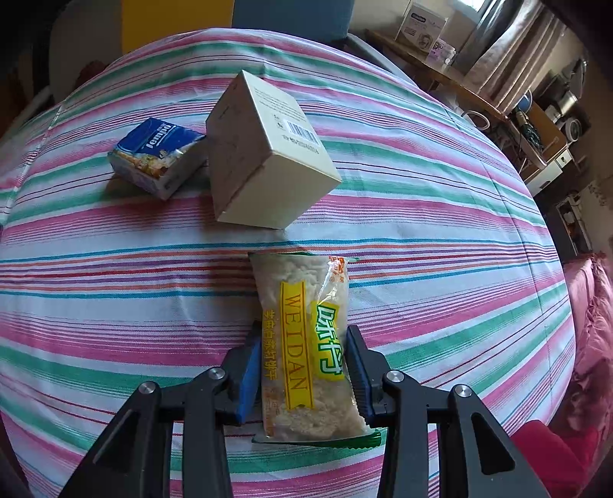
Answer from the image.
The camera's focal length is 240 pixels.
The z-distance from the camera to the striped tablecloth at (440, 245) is 177 mm.
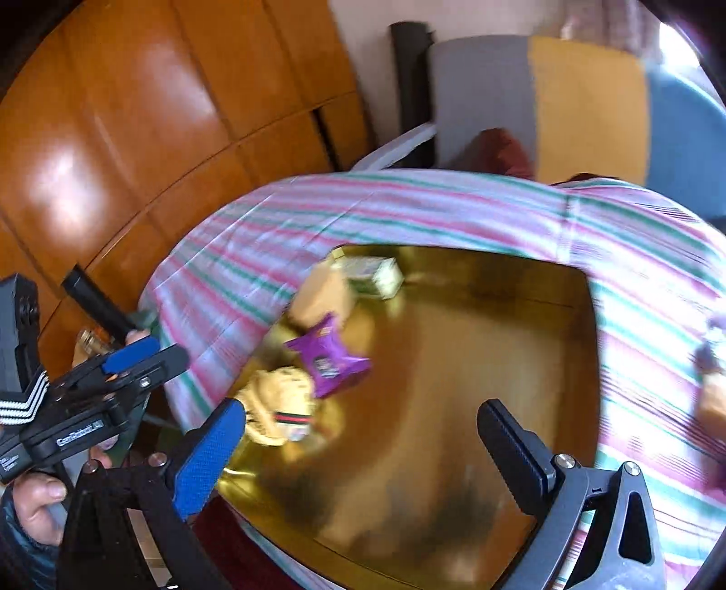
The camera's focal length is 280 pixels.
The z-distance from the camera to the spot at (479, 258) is 246 mm.
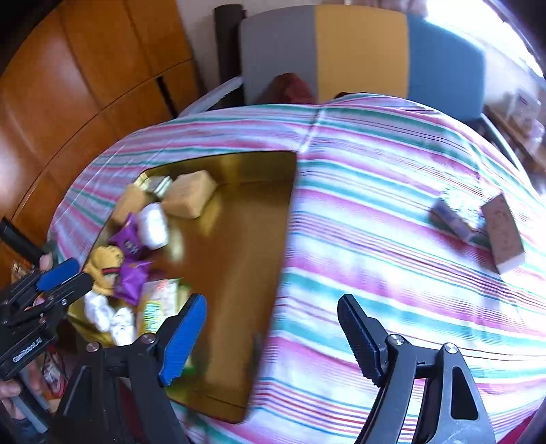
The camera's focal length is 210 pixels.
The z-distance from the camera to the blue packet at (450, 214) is 203 mm.
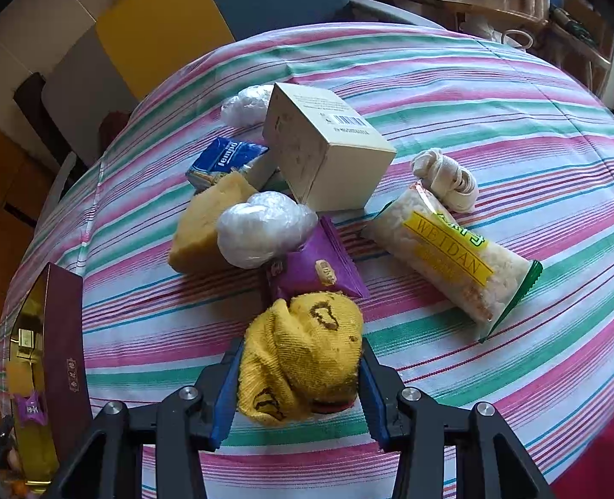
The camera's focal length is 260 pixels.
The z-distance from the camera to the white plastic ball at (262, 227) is 127 mm.
